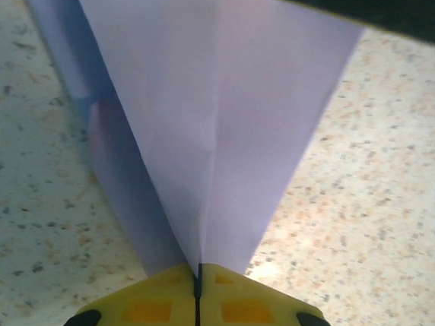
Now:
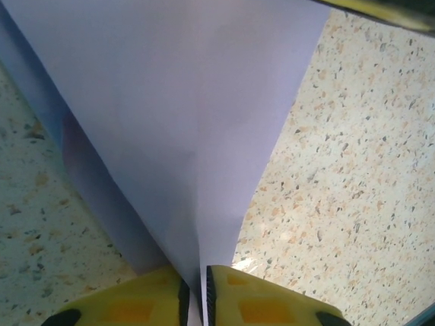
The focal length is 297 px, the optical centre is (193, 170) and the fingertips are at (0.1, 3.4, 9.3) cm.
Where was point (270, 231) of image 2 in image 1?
[295, 234]
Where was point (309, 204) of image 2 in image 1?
[333, 209]
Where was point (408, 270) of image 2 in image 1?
out of view
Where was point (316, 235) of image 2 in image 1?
[341, 240]
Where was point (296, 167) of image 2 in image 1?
[322, 173]
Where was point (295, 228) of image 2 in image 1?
[320, 232]
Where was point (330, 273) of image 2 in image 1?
[354, 279]
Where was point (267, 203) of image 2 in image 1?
[293, 206]
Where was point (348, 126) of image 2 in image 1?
[374, 135]
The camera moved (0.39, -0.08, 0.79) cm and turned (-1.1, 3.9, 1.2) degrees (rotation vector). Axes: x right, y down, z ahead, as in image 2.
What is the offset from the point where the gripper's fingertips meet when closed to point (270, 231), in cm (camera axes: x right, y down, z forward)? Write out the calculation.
Same point in image 1: (295, 234)
Lens distortion: small
Without the rotation = (295, 234) rotated by (1.1, -3.9, -1.2) degrees = (274, 225)
Shift in y = 225 - 231 = -6 px, too small to triangulate
Estimated depth ~ 11.5 cm
Right of the camera = (x - centre x) * depth / focal length = (270 - 193) * 11.5 / 297 = 3.0 cm
Down from the camera = (y - centre y) * depth / focal length = (231 - 170) * 11.5 / 297 = 2.4 cm
From the fingertips = (right, down, depth) - fingertips = (3.0, 2.4, 11.5) - (0.1, 3.4, 9.3) = (2.9, -1.0, 2.2) cm
If I closed now, would that point be between the fingertips? no
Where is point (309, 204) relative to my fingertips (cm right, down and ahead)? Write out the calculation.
Same point in image 1: (333, 209)
Lens distortion: small
Without the rotation = (333, 209) rotated by (1.1, -3.9, -1.2) degrees = (309, 200)
Shift in y = 200 - 204 = -4 px, too small to triangulate
Estimated depth ~ 12.1 cm
Right of the camera = (x - centre x) * depth / focal length = (309 - 193) * 12.1 / 297 = 4.7 cm
Down from the camera = (y - centre y) * depth / focal length = (204 - 170) * 12.1 / 297 = 1.4 cm
From the fingertips = (right, down, depth) - fingertips = (4.7, 1.4, 12.1) - (0.1, 3.4, 9.3) = (4.6, -2.0, 2.8) cm
If I closed now, would that point be between the fingertips? no
